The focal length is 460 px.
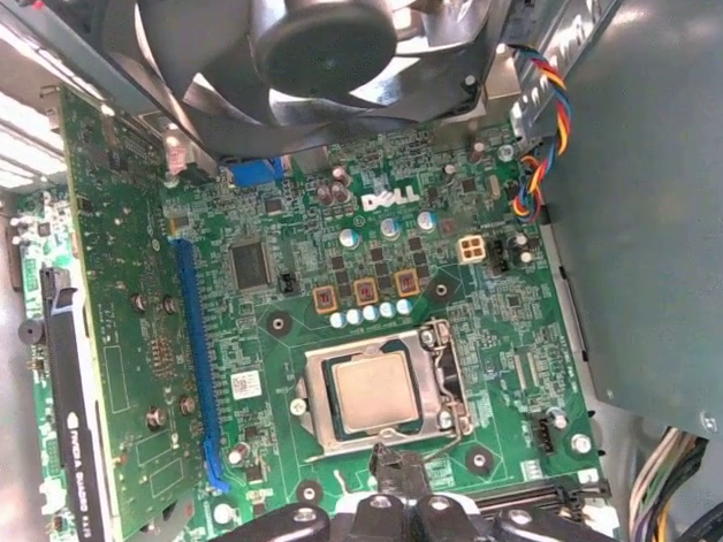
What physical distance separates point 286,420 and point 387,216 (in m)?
0.102

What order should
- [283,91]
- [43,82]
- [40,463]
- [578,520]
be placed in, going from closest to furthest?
[283,91]
[43,82]
[578,520]
[40,463]

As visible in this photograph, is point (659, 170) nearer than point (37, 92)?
Yes

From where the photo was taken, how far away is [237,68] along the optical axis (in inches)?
4.93

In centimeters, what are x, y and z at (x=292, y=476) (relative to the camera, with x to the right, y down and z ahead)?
(-3.0, 9.0, 19.8)

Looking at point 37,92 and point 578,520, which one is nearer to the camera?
point 37,92

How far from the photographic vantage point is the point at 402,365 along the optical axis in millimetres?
195

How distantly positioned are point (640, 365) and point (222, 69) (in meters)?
0.168

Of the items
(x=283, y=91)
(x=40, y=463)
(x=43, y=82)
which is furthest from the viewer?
(x=40, y=463)

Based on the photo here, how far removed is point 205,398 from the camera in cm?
19.7

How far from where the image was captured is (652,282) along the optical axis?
143 millimetres

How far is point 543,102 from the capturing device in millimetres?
191

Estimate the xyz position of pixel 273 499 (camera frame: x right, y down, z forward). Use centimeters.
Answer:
(-3.9, 10.0, 19.7)

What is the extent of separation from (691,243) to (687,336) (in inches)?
1.14

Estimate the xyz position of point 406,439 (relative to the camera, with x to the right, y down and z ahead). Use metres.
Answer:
(0.019, 0.072, 0.193)

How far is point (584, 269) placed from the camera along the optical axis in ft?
0.627

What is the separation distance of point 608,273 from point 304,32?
13.8 centimetres

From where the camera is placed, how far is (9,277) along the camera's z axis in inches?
8.52

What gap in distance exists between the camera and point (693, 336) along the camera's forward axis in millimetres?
128

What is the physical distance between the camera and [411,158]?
0.213 m

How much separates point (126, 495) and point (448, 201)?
0.166 m

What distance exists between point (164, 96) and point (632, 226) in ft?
0.482

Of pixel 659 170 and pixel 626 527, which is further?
pixel 626 527
